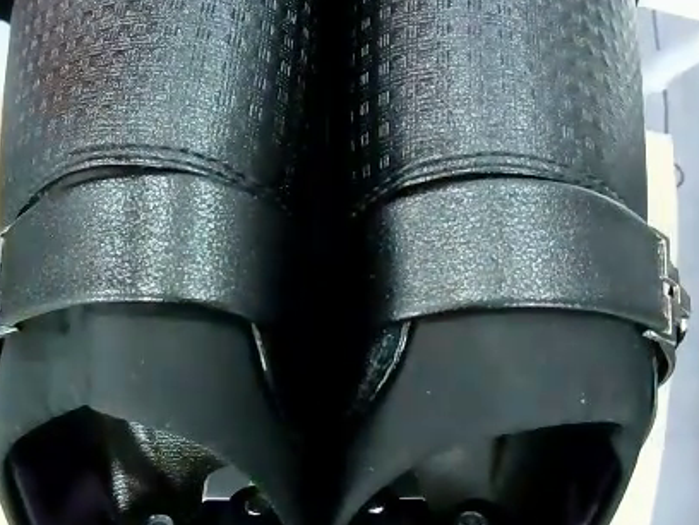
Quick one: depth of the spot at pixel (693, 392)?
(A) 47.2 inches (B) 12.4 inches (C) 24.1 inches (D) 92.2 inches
A
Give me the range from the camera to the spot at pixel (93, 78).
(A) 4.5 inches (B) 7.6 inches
A
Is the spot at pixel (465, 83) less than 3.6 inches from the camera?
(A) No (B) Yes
A
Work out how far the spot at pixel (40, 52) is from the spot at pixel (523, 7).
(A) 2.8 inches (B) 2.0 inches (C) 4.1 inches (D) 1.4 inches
C
